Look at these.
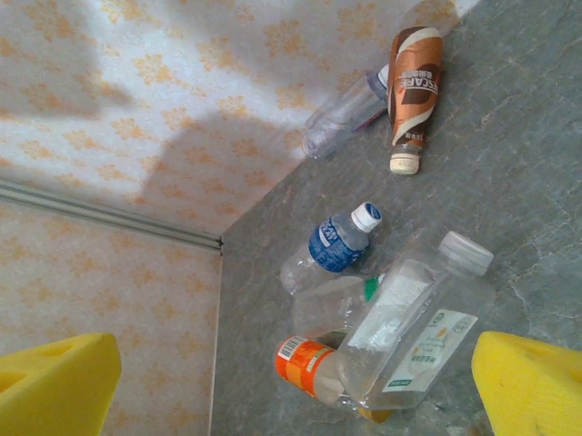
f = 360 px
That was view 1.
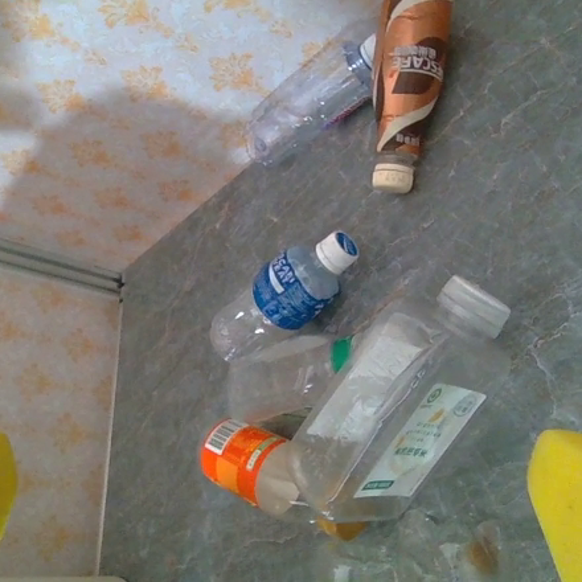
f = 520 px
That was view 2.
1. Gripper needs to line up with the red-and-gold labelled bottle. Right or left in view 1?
right
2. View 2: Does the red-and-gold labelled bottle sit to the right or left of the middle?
right
